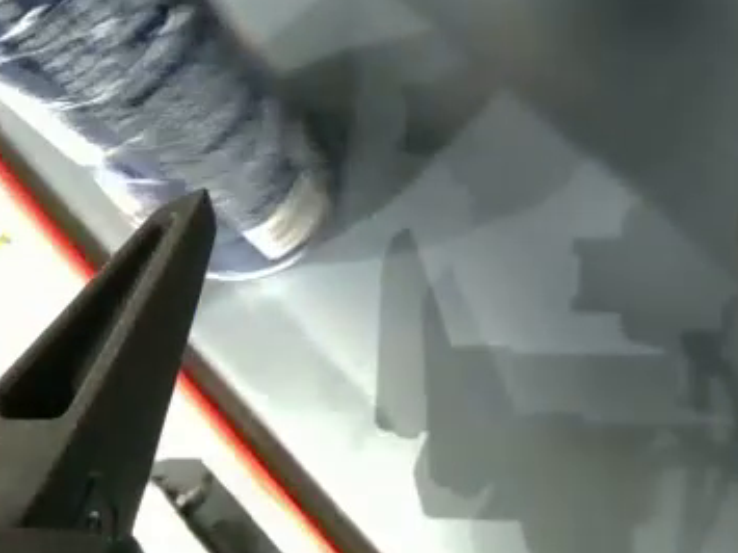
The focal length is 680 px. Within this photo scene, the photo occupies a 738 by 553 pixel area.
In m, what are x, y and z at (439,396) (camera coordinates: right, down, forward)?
(0.024, 0.040, 0.229)

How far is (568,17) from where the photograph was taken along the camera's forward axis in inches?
10.20

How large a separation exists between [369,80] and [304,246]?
2.81 inches

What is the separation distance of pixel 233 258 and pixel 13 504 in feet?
0.545

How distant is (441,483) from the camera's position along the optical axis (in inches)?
8.73

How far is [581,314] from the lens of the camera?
0.229 meters

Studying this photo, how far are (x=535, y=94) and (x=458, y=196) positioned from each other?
2.02 inches

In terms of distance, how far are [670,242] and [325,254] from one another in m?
0.123

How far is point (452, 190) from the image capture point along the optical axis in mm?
247

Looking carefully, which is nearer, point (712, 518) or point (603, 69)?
point (712, 518)

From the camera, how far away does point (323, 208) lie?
24.5cm

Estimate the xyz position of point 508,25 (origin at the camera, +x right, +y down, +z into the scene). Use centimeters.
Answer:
(5.6, -10.0, 26.1)

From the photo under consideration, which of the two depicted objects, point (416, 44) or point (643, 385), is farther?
point (416, 44)

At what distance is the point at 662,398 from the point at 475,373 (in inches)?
2.45

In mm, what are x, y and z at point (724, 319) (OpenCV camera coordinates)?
(122, 15, 222)

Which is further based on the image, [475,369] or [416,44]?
[416,44]

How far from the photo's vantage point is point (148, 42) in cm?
14.1

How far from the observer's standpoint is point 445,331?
234 mm

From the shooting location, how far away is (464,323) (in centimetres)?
23.4

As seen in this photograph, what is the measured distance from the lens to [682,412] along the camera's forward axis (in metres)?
0.217

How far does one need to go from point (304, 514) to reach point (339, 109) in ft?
0.478
